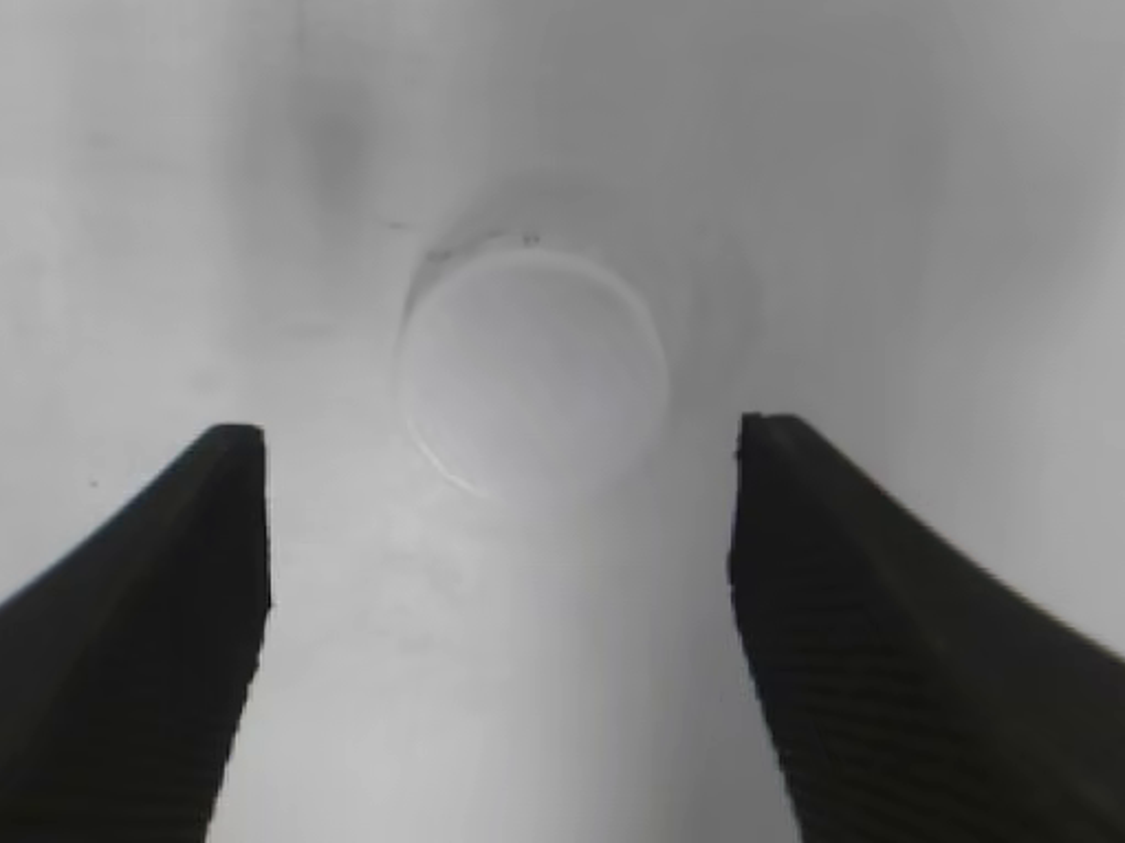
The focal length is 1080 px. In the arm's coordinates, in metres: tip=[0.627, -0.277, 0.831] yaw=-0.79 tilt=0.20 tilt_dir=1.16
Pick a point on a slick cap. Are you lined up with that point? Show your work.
Slick cap: at (533, 370)
Spot straight below the gripper: (520, 381)
Error right in the picture ≈ 0.001 m
Error up in the picture ≈ 0.001 m
Picture right, in the arm's axes = (cos(yaw), sin(yaw)) = (cos(-0.79), sin(-0.79)) = (0.704, -0.710)
Picture up, in the arm's axes = (-sin(yaw), cos(yaw)) = (0.710, 0.704)
Move = error right × picture right + error up × picture up = 0.001 × (0.704, -0.710) + 0.001 × (0.710, 0.704) = (0.001, 0.000) m
Target = tip + move = (0.627, -0.277) + (0.001, 0.000) = (0.628, -0.277) m
Length of the move = √(0.001² + 0.000²) = 0.001 m
Lined up (within 0.02 m)? 0.001 < 0.02, so yes
